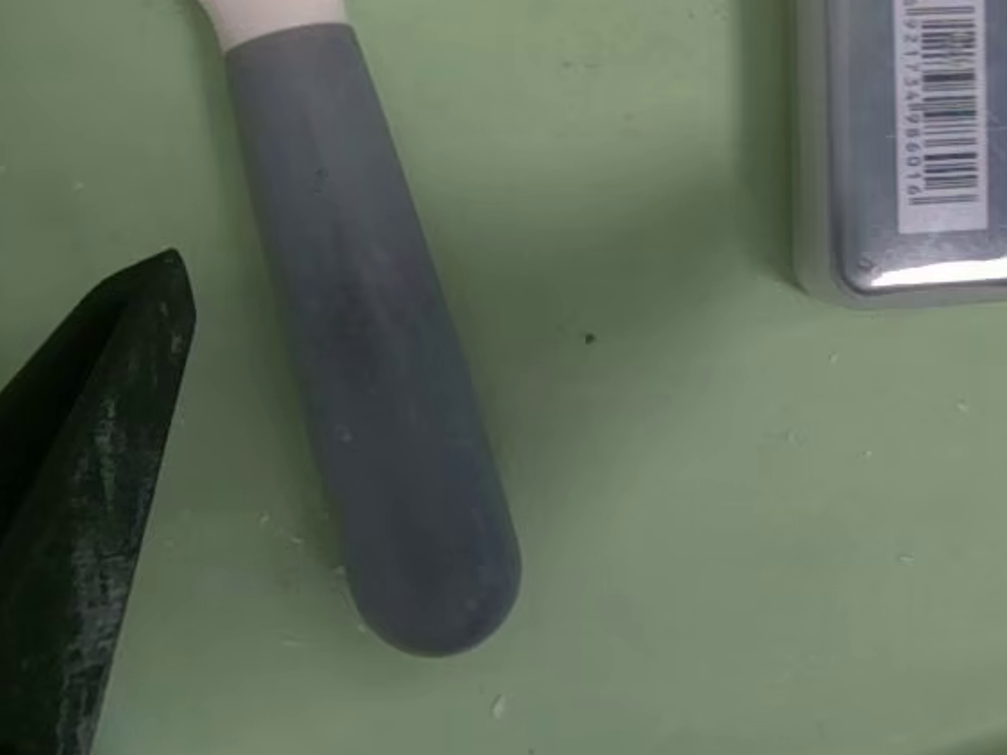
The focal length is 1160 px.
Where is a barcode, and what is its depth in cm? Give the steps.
Location: (936, 4)
Endpoints: (897, 106), (986, 104)
Size in pixels = sqrt((986 - 897)^2 + (106 - 104)^2) = 89 px
Real size: about 1.3 cm
Distance from the camera = focal length * real size / size in pixels = 1160 * 1.3 / 89 = 16.9 cm
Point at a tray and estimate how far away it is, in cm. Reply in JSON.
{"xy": [825, 668], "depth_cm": 18.0}
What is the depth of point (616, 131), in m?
0.17
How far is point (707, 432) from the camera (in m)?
0.17
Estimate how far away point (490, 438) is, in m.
0.17
